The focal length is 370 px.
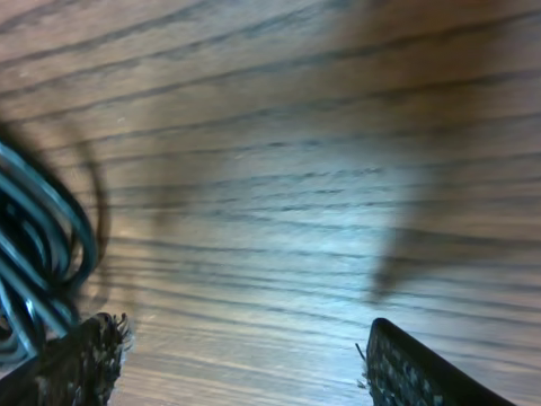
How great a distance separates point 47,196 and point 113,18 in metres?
0.060

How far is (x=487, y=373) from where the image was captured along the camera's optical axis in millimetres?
110

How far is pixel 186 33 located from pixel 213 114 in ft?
0.058

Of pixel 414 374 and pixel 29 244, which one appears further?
pixel 29 244

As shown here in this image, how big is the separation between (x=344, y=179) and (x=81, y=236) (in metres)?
0.082

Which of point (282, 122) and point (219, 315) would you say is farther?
point (219, 315)

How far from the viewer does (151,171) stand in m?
0.096

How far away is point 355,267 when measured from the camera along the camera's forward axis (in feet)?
0.324

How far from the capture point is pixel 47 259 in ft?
0.386

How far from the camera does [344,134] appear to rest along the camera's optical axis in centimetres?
7.9

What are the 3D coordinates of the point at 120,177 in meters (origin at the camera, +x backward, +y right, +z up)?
(-0.099, -0.042, 0.007)

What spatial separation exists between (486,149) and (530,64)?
16mm

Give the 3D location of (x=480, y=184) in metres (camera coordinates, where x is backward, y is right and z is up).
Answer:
(-0.079, 0.044, 0.004)

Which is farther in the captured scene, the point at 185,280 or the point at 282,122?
the point at 185,280

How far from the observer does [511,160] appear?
75 mm

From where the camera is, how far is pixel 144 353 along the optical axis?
0.493 feet

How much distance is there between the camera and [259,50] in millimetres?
73
